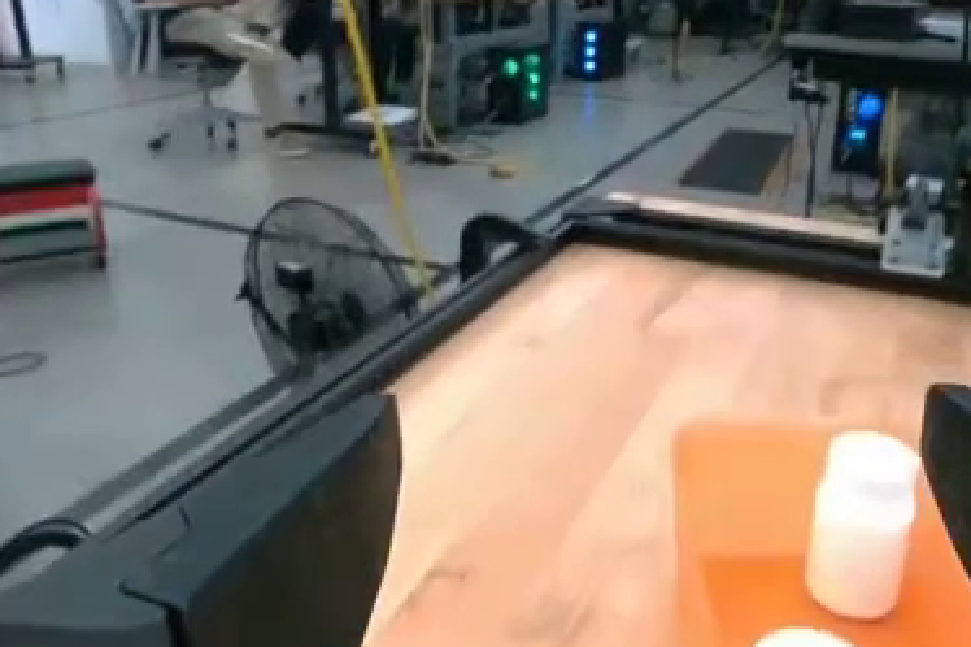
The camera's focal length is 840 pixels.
(1) Is the bottle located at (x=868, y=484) narrow enough to fit between gripper fingers opened all the way to 7.3 centimetres?
a) No
b) Yes
Solution: b
(2) Which side of the image should the bottle move toward to become horizontally centred?
a) right
b) left
Solution: b
(3) Does the orange basket located at (x=746, y=463) need to be pushed right or left to be horizontally centred in the photo?
a) right
b) left
Solution: b
